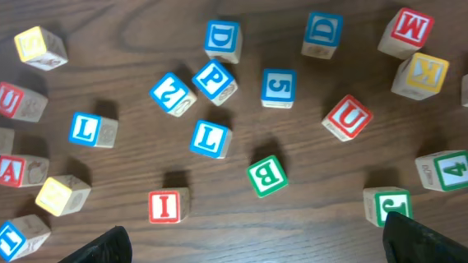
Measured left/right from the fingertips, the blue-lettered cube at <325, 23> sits 70 millimetres right.
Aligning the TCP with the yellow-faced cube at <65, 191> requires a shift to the left.
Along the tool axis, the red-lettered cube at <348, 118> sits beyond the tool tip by 156 millimetres.
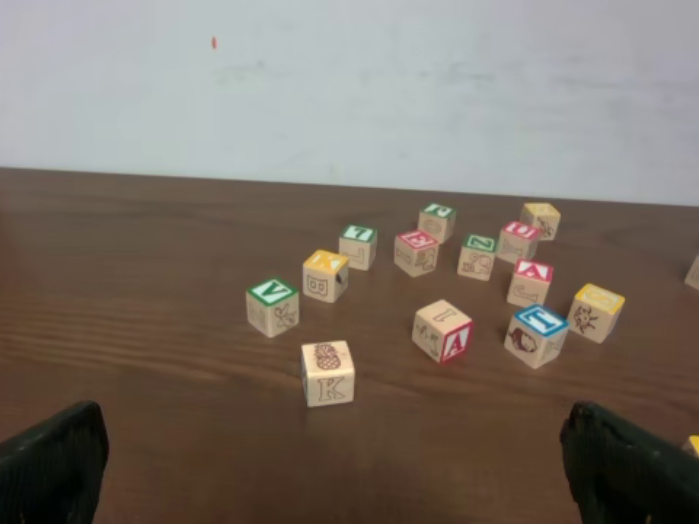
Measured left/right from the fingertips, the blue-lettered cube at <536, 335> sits 145 millimetres right.
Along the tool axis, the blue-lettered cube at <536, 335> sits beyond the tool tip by 204 millimetres.
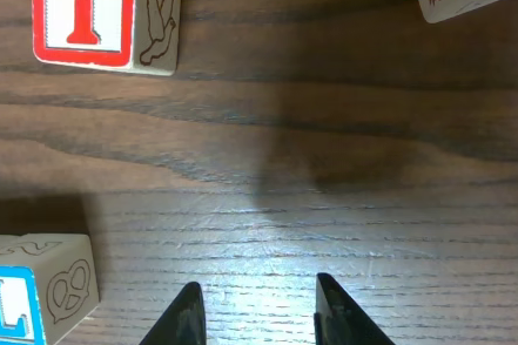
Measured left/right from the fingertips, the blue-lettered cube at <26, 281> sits 69 millimetres left.
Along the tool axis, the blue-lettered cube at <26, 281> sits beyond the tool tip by 21 millimetres.
